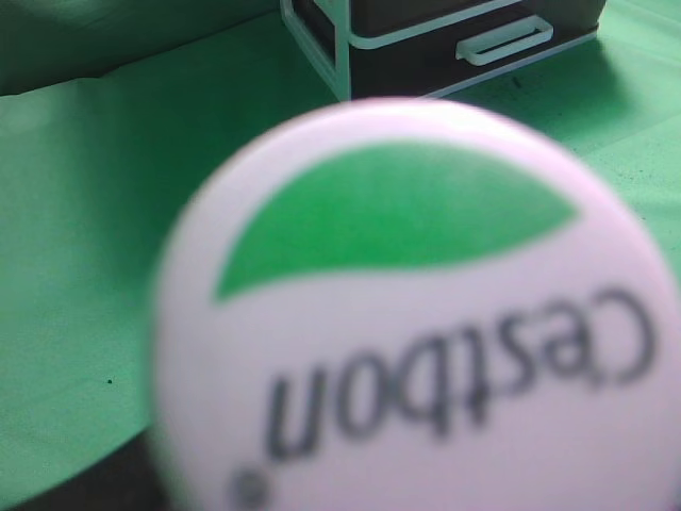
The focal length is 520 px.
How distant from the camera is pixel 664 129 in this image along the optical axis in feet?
1.849

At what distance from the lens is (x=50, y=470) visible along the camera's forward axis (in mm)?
385

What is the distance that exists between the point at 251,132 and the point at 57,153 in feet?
0.682

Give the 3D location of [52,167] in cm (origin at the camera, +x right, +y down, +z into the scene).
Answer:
(-30.4, -7.4, 55.7)

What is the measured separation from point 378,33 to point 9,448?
0.467 meters

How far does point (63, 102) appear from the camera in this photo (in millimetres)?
615

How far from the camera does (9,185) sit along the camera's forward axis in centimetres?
54.4

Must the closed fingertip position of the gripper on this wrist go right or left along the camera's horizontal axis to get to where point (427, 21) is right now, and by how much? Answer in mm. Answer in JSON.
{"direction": "right", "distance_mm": 83}

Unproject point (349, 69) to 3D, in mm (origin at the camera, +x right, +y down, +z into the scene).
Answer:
(9, -173, 539)

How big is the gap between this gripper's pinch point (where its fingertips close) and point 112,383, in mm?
362

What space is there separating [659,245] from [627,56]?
278mm

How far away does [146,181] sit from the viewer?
54.3 cm

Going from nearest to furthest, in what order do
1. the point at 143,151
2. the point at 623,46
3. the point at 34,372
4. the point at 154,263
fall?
the point at 34,372 → the point at 154,263 → the point at 143,151 → the point at 623,46

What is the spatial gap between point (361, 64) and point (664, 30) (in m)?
0.415

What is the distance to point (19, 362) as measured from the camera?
1.424ft

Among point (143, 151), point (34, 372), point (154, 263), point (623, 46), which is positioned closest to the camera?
point (34, 372)

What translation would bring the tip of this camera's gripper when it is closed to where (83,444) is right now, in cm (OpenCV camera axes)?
(-19.4, 12.2, 27.4)

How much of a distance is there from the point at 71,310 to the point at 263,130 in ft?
0.871

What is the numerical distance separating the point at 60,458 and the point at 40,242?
21.0cm

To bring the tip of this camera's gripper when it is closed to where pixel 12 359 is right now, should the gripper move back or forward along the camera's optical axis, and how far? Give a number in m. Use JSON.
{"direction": "forward", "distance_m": 0.316}

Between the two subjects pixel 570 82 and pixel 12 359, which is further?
pixel 570 82

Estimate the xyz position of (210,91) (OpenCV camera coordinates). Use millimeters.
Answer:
(-154, -174, 621)

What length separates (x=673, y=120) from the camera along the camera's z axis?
570mm

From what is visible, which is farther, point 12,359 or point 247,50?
point 247,50

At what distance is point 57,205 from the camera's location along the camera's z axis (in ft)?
1.732

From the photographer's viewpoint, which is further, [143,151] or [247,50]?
[247,50]

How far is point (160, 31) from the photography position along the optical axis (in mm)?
644
